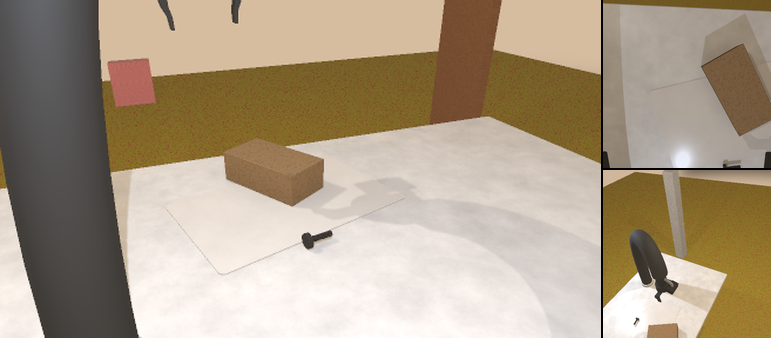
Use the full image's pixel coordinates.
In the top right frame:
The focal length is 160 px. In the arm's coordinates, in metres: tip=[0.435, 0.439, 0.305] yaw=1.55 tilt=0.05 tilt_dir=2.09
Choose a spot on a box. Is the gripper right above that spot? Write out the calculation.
Box: at (739, 90)
Where the gripper would land: (692, 88)
Error right in the image ≈ 0.097 m
Error up in the image ≈ 0.005 m
Image right, in the arm's axes = (cos(yaw), sin(yaw)) = (cos(1.55), sin(1.55)) = (0.021, 1.000)
Image up, in the arm's axes = (-sin(yaw), cos(yaw)) = (-1.000, 0.021)
Move = error right × image right + error up × image up = 0.097 × (0.021, 1.000) + 0.005 × (-1.000, 0.021) = (-0.003, 0.097) m
New position = tip + move = (0.435, 0.439) + (-0.003, 0.097) = (0.432, 0.536) m
Distance to move = √((-0.003)² + 0.097²) = 0.097 m
Lined up (within 0.02 m)? 0.097 ≥ 0.02, so no
